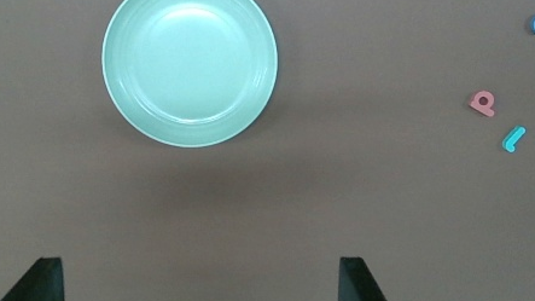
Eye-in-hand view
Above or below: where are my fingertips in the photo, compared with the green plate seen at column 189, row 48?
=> Below
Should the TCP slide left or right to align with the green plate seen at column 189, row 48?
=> Left
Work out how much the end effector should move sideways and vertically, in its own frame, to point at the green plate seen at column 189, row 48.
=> Left by 4.0 cm, then up by 7.7 cm
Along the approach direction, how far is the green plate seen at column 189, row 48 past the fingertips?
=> 38.8 cm
